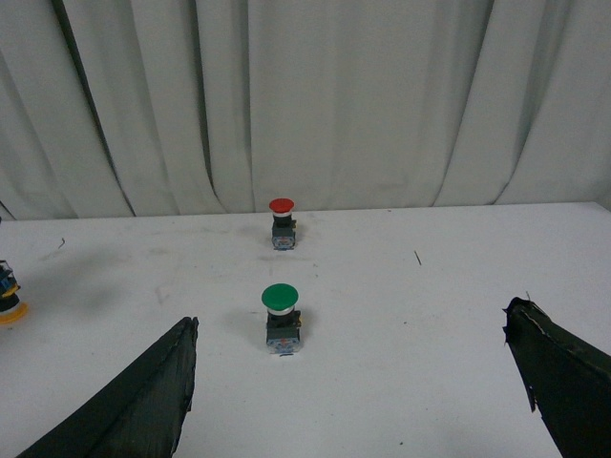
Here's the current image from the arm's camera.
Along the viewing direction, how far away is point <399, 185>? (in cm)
68.1 centimeters
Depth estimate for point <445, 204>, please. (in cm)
71.0 centimeters
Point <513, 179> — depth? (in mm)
670 millimeters
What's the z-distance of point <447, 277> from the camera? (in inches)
21.1 inches
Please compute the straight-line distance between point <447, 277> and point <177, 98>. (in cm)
47.5 centimeters
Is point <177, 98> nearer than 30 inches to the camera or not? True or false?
true
